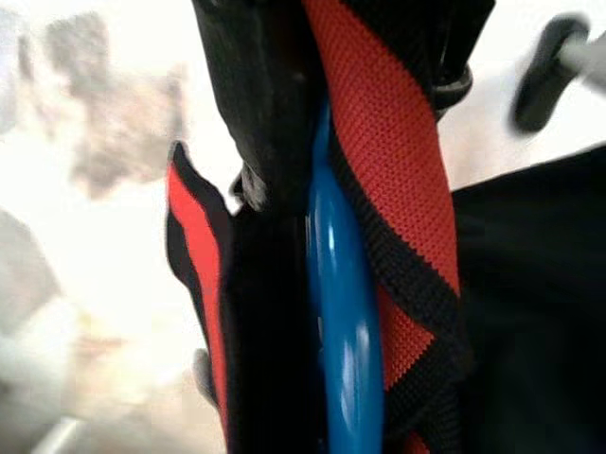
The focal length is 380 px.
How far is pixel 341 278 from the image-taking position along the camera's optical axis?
60 mm

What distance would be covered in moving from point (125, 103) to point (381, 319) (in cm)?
76.4

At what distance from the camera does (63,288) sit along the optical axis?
0.83 meters

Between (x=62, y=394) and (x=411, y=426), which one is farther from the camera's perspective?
(x=62, y=394)

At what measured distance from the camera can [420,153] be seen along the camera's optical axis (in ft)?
0.18

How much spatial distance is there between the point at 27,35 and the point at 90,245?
0.40m

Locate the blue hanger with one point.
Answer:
[343,322]

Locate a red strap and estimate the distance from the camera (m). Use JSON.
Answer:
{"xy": [383, 142], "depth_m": 0.055}

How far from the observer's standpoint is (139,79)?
68.1 cm

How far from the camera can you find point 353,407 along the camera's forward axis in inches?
2.38

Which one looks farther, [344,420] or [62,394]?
[62,394]

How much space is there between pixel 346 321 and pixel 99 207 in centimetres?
81.8

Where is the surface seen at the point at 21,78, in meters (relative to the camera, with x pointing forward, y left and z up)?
(0.693, 0.526, 0.289)

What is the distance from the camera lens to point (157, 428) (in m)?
0.93

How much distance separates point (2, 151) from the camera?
0.73m

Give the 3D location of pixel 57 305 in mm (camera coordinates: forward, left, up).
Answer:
(841, 556, -164)

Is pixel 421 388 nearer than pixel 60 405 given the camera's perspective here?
Yes

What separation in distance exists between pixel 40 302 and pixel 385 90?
1.01 meters

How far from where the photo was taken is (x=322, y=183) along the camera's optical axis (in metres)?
0.06
